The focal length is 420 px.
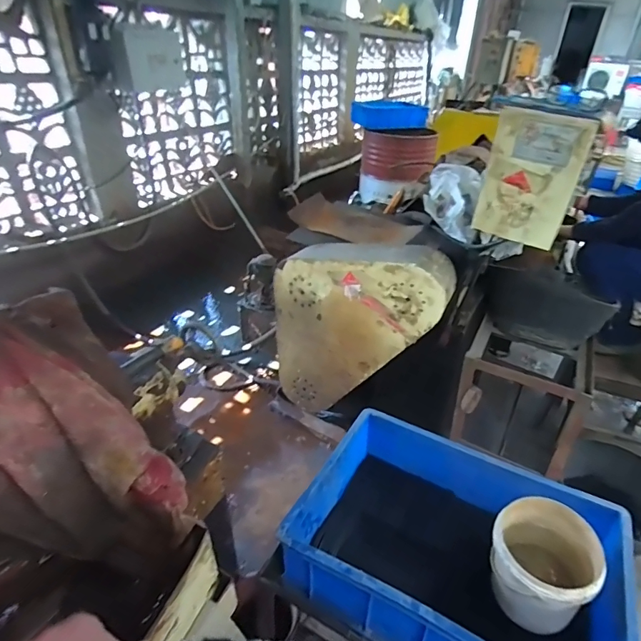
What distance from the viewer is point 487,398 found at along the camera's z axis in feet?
6.05

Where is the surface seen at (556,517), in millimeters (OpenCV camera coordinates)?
(403, 334, 690)

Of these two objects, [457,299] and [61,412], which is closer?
[61,412]

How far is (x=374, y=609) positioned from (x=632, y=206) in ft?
5.03

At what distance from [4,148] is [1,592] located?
2.46 m

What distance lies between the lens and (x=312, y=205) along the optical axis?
1659mm

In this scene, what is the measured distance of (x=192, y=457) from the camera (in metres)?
0.90

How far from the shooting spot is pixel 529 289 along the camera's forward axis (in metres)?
1.41

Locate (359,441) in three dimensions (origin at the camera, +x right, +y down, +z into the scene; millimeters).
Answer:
(86, 256, 896)

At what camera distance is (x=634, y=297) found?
1487 millimetres

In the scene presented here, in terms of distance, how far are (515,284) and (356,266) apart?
23.87 inches

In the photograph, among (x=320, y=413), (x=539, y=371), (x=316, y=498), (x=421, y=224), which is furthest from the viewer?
(x=539, y=371)

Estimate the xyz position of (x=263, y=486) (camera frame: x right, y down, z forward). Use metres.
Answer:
(-0.217, 0.651, 1.691)

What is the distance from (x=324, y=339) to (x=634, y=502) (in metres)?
1.29

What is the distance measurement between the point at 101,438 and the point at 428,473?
61.7 centimetres

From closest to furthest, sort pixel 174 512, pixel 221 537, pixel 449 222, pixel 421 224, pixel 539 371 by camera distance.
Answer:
pixel 174 512, pixel 221 537, pixel 449 222, pixel 421 224, pixel 539 371

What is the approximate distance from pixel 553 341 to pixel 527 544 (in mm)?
853

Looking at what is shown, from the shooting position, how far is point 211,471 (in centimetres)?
93.2

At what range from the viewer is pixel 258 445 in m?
1.83

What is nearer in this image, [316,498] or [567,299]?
[316,498]

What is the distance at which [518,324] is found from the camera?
58.40 inches

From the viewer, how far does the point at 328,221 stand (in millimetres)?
1640

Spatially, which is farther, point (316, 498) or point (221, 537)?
point (221, 537)
